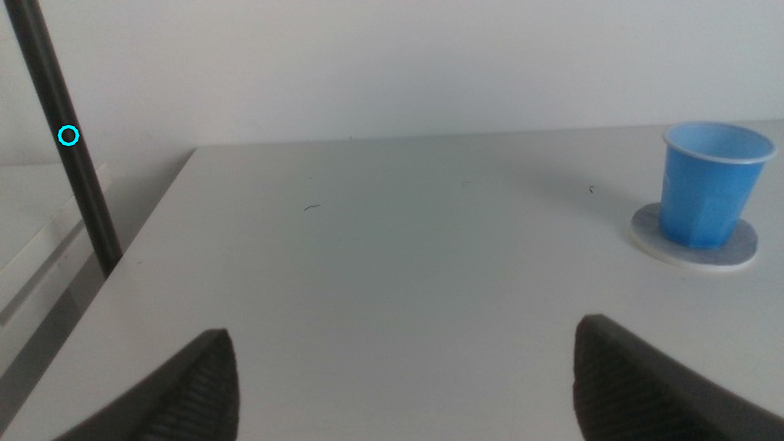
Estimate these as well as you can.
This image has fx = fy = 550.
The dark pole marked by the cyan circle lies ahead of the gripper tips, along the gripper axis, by 31 centimeters.
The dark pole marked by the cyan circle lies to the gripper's left.
